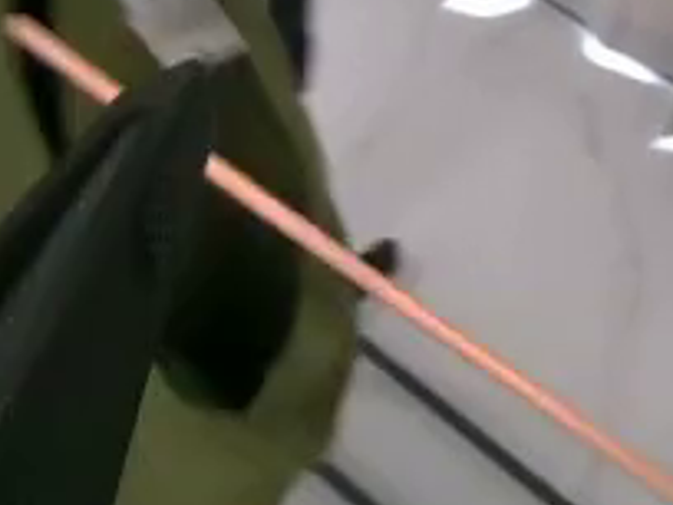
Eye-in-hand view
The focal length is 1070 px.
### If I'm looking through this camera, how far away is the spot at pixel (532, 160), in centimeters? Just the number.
149

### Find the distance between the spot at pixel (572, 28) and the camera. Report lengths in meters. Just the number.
1.65

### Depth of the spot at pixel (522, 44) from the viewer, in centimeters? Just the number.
162

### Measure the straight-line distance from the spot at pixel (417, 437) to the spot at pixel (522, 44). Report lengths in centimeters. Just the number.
67

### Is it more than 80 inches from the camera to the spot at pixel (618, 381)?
no

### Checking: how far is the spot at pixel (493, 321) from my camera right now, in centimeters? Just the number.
135

